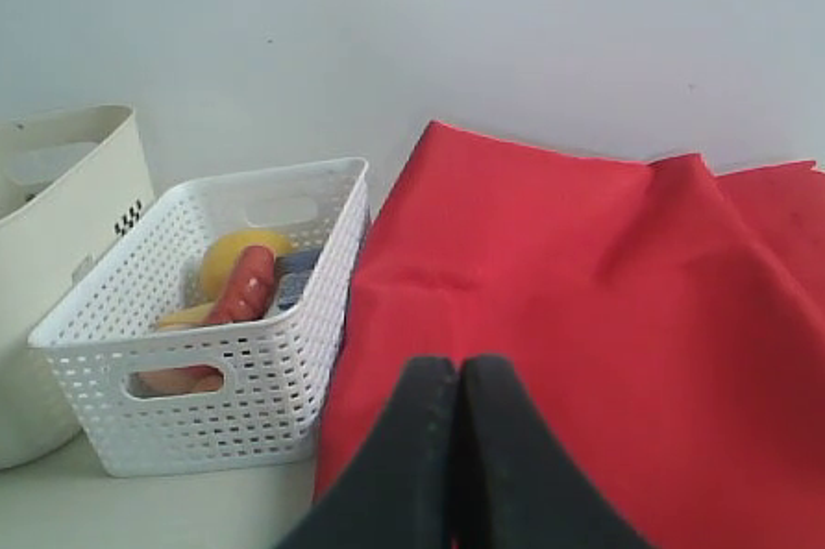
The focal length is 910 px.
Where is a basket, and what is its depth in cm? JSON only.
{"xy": [209, 440], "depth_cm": 47.5}
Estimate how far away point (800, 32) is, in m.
0.646
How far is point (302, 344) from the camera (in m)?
0.456
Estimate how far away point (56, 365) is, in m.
0.461
